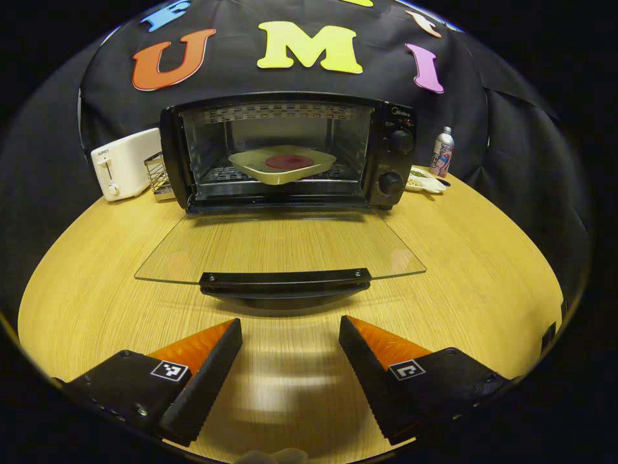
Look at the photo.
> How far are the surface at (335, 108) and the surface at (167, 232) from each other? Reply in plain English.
Between the surface at (335, 108) and the surface at (167, 232), the distance is 32.1 cm.
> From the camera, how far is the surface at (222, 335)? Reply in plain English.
The surface at (222, 335) lies at roughly 10.9 cm from the camera.
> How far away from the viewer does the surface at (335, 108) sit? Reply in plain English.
The range from the camera to the surface at (335, 108) is 25.8 cm.
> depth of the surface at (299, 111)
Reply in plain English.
The surface at (299, 111) sits 25.6 cm from the camera.
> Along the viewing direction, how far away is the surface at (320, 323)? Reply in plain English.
Relative to the camera, the surface at (320, 323) sits at a depth of 15.6 cm.
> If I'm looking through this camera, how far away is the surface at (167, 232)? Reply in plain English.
Measured from the camera, the surface at (167, 232) is 24.1 cm away.
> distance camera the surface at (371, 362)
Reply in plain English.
The picture puts the surface at (371, 362) at a depth of 8.1 cm.
